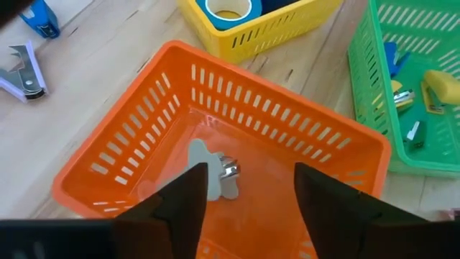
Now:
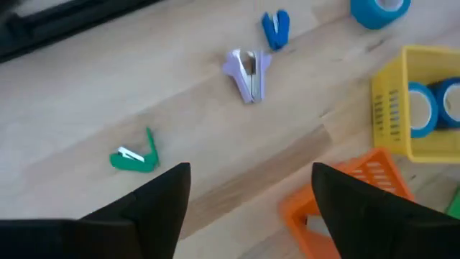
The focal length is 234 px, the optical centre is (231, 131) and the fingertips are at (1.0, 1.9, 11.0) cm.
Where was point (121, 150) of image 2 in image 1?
out of view
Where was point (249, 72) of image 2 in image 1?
[17, 68]
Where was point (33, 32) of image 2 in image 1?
out of view
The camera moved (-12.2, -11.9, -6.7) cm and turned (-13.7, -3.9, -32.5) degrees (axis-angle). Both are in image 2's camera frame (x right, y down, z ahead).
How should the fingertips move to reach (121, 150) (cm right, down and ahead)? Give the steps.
Same point in image 1: out of view, so can't triangulate
Estimated depth ~ 21.2 cm
Right of the camera = (x - centre x) * depth / focal length = (121 - 231) * 21.2 / 234 = -10.0 cm
Down from the camera = (y - centre y) * depth / focal length = (150 - 131) * 21.2 / 234 = 1.7 cm
Offset = (right, down, depth) - fingertips = (-10.0, 1.7, 21.2) - (1.0, 1.9, 11.0) = (-11.0, -0.2, 10.2) cm
Between the fingers? no
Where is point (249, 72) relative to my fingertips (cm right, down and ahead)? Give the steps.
Same point in image 1: (17, 68)
Lens distortion: small
With the camera's turn undone = (17, 68) rotated by (13.7, 3.9, 32.5) degrees = (102, -107)
Shift in y = -107 - 72 = -179 px
Pixels from centre = -107 - 131 = -238 px
Depth = (focal length * move down - pixels from centre * move ahead) / shift = (234 * (-11.9) - (-238) * (-6.7)) / (-179) = (-2784.6 - 1594.6) / (-179) = -4379.2 / (-179) = 24.5 cm
Right of the camera = (x - centre x) * depth / focal length = (249 - 231) * 24.5 / 234 = 1.9 cm
Down from the camera = (y - centre y) * depth / focal length = (72 - 131) * 24.5 / 234 = -6.2 cm
Offset = (right, down, depth) - fingertips = (1.9, -6.2, 24.5) - (1.0, 1.9, 11.0) = (0.9, -8.1, 13.5) cm
Between the fingers? no
